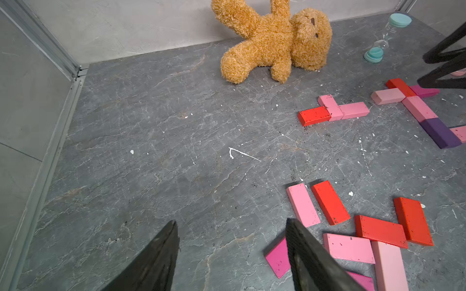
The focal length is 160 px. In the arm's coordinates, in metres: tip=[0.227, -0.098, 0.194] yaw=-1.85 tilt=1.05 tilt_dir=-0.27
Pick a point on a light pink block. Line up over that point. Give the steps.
Light pink block: at (390, 276)
Spot straight below the gripper: (235, 244)
Offset right in the image ≈ 0.200 m
Offset up in the image ≈ -0.035 m
Image right, in the arm's axes = (cos(yaw), sin(yaw)) = (cos(-1.85), sin(-1.85)) = (-0.276, -0.961)
Image up, in the arm's axes = (-sin(yaw), cos(yaw)) = (0.961, -0.276)
Move = offset right · image right + offset up · image up = 0.200 · (-0.276, -0.961) + (-0.035) · (0.961, -0.276) = (-0.089, -0.183) m
Goal = tip + move = (0.227, -0.098) + (-0.089, -0.183) = (0.138, -0.281) m
Length of the move = √((-0.089)² + (-0.183)²) = 0.203 m
Lined up to begin with (within 0.02 m)? 0.203 ≥ 0.02, so no
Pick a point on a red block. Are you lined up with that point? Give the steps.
Red block: at (372, 228)
Spot straight below the gripper: (235, 244)
Offset right in the image ≈ 0.199 m
Offset up in the image ≈ 0.017 m
Image right, in the arm's axes = (cos(yaw), sin(yaw)) = (cos(-1.85), sin(-1.85)) = (-0.276, -0.961)
Image up, in the arm's axes = (-sin(yaw), cos(yaw)) = (0.961, -0.276)
Move = offset right · image right + offset up · image up = 0.199 · (-0.276, -0.961) + 0.017 · (0.961, -0.276) = (-0.039, -0.196) m
Goal = tip + move = (0.227, -0.098) + (-0.039, -0.196) = (0.188, -0.294) m
Length of the move = √((-0.039)² + (-0.196)²) = 0.200 m
Lined up (within 0.02 m)? 0.200 ≥ 0.02, so no
